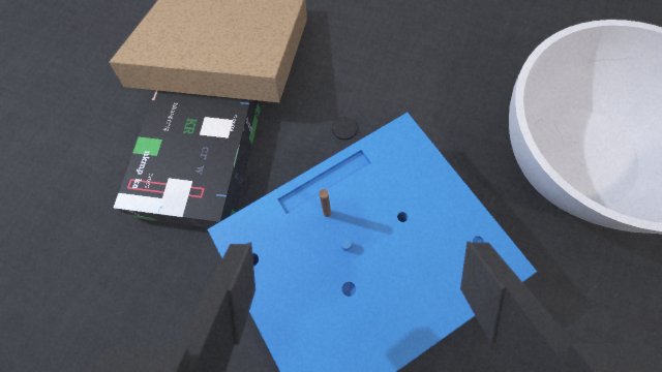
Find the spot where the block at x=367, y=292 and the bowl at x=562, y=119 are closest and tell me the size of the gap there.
Around 3 cm.
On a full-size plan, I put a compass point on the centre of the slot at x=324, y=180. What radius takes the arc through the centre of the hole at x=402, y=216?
Around 5 cm.
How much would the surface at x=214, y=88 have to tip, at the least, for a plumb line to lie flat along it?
Around 15°.
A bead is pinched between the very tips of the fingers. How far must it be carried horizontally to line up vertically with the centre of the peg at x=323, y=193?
Around 4 cm.
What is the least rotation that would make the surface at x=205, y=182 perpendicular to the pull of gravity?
Around 0°.
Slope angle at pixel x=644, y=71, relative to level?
Around 67°.
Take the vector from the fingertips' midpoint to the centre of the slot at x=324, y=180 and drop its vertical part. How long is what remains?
Around 6 cm.
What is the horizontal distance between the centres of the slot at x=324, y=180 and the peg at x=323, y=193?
Around 2 cm.
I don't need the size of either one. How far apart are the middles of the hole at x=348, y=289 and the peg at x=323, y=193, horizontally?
Around 4 cm.
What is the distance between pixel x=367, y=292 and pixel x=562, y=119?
Around 19 cm.
